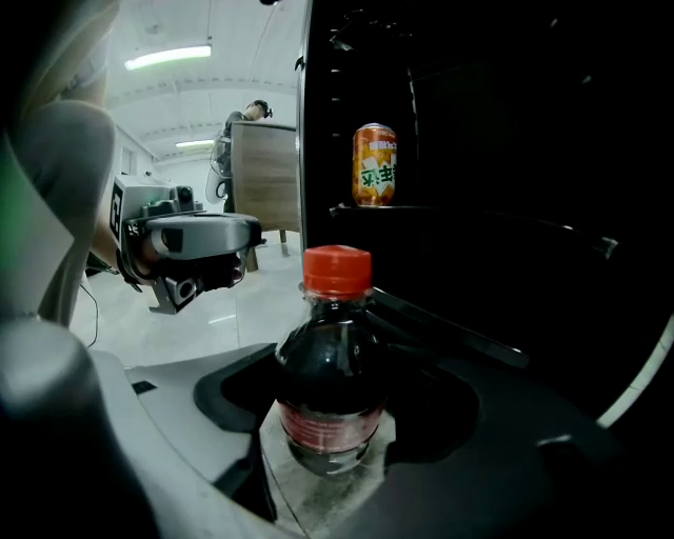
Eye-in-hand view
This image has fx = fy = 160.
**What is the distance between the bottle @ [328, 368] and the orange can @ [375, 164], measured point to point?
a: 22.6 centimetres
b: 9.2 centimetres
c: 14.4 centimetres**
a

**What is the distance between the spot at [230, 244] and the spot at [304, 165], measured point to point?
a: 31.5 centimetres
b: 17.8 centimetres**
b

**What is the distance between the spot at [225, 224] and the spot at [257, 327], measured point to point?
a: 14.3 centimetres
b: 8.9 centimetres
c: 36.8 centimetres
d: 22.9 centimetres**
c

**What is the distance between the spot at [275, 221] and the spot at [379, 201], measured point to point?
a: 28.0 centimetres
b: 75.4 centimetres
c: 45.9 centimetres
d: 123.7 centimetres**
b

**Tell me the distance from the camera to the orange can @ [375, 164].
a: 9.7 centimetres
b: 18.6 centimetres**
b

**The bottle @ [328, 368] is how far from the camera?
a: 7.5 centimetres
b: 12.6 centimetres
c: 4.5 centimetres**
a

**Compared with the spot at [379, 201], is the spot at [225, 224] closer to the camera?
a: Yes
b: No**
a

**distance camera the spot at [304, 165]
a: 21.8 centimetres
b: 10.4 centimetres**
a

